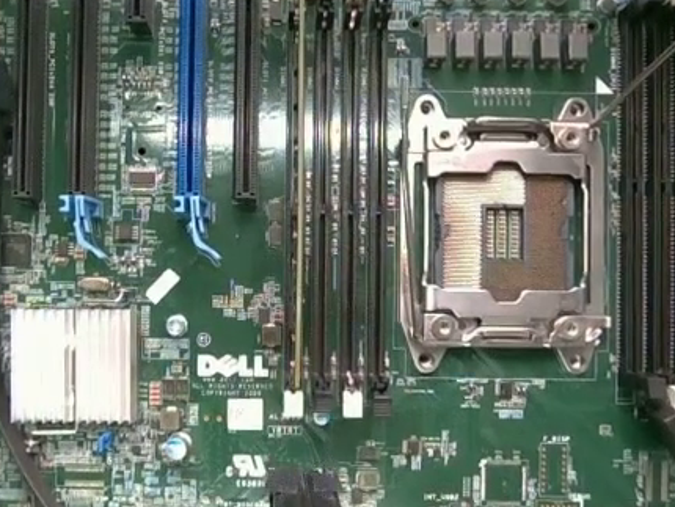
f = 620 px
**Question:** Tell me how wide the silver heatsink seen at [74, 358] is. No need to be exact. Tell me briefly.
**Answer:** About 2 inches across.

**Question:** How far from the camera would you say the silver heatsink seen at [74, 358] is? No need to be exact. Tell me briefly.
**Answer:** It's roughly 9 inches from the lens.

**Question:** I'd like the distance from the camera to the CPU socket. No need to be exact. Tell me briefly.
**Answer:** Maybe 9 inches.

